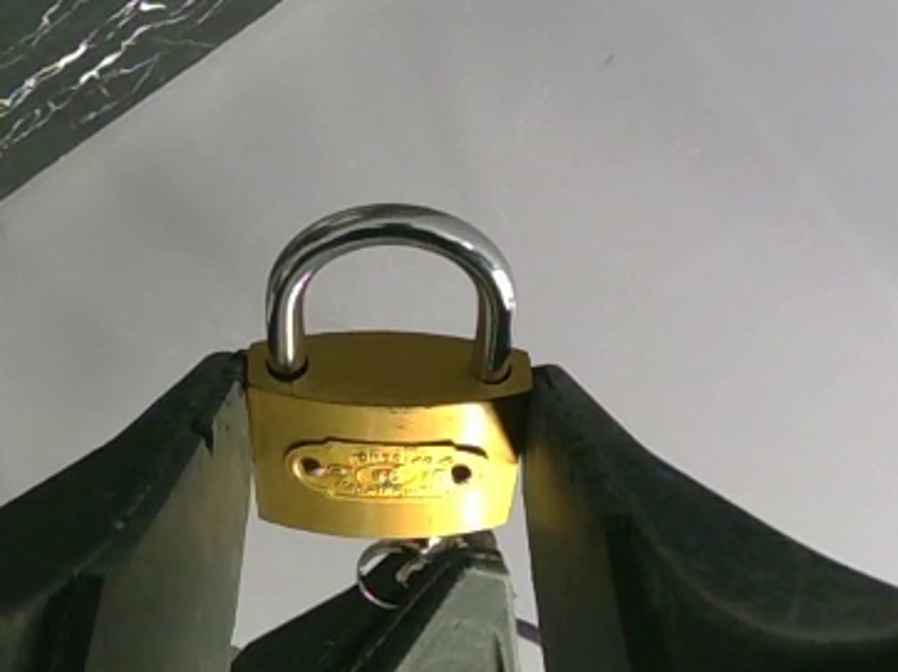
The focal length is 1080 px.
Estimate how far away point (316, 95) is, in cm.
72.3
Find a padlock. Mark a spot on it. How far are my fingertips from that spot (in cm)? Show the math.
Where the fingertips would meet: at (382, 386), depth ~ 14.9 cm
Padlock: at (385, 407), depth ~ 14.0 cm
Forward = object depth - fingertip depth = 14.0 - 14.9 = -0.9 cm
Right of the fingertips ~ 0.1 cm
Down from the fingertips ~ 0.2 cm
Total distance = sqrt(forward**2 + right**2 + down**2) = sqrt((-0.9)**2 + 0.1**2 + 0.2**2) = 0.9 cm
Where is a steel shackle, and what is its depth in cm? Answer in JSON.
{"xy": [393, 224], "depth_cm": 14.1}
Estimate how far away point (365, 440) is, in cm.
14.1
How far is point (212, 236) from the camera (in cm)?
72.0
